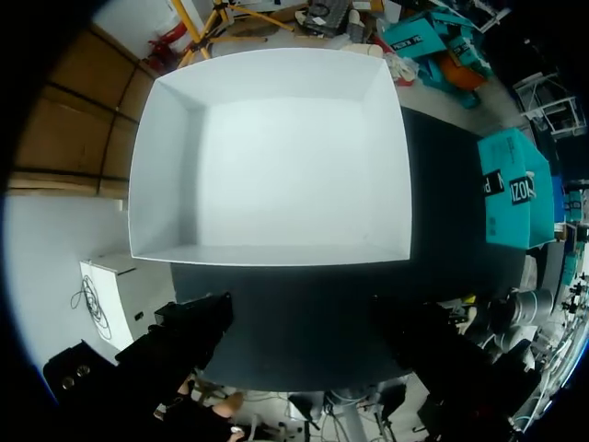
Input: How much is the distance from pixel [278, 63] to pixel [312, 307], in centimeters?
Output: 43.9 cm or so.
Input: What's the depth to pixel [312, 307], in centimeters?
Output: The camera is 34.6 cm from pixel [312, 307].
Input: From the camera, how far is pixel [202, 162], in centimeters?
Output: Close to 34.3 cm.
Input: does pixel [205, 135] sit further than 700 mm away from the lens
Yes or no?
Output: no
